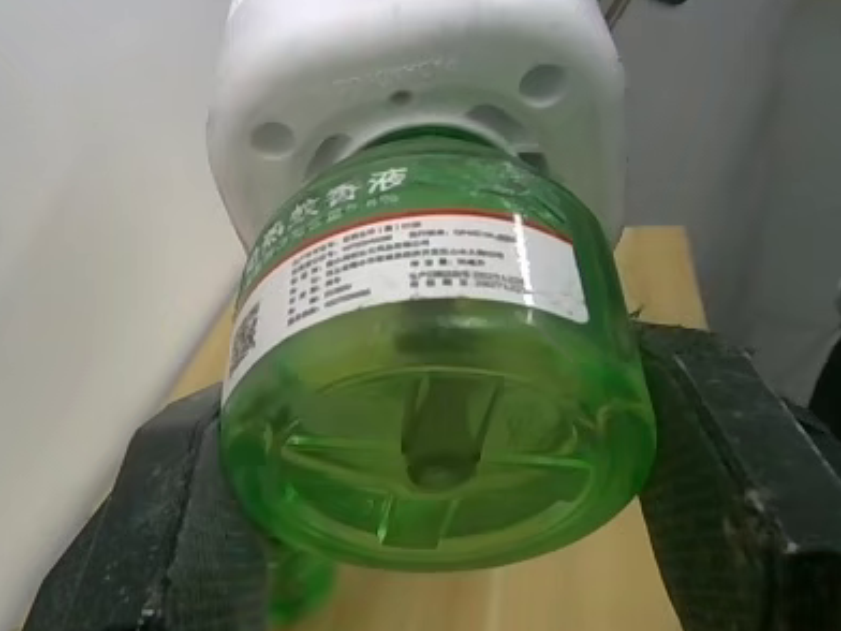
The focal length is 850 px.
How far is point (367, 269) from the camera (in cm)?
7.5
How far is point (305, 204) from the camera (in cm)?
8.6
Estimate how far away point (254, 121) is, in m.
0.102
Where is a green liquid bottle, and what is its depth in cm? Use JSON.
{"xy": [449, 275], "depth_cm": 7.3}
